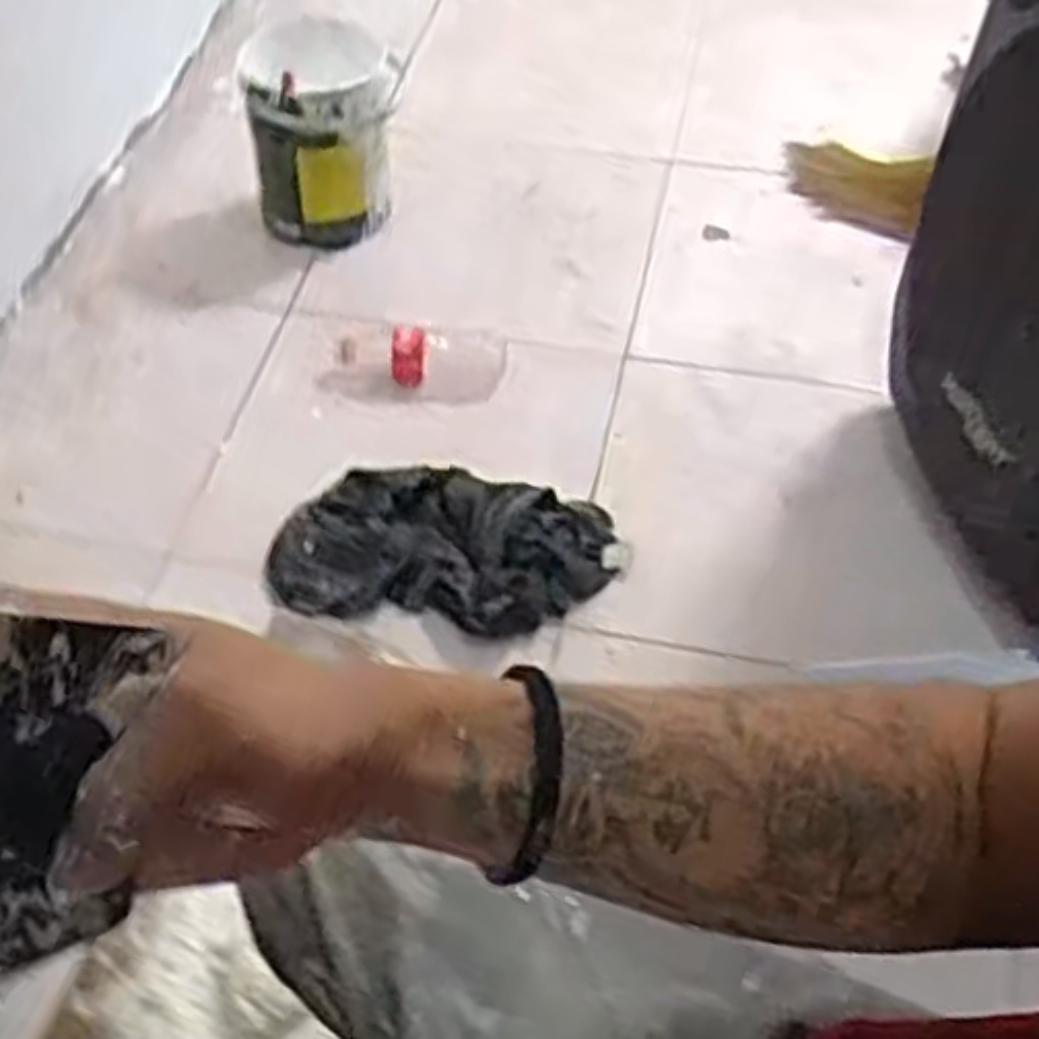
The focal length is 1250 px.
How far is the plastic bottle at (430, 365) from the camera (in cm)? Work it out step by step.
Endpoints: (333, 352), (504, 372)
Physical size ≈ 19.5 cm
Size in pixels = √((504 - 333)² + (372 - 352)²) = 172 px
Distance from the camera = focal length × physical size / size in pixels = 1250 × 19.5 / 172 = 141.7 cm
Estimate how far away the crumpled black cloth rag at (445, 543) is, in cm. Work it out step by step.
Endpoints: (279, 529), (619, 577)
Physical size ≈ 33.7 cm
Size in pixels = √((619 - 279)² + (577 - 529)²) = 343 px
Distance from the camera = focal length × physical size / size in pixels = 1250 × 33.7 / 343 = 122.8 cm
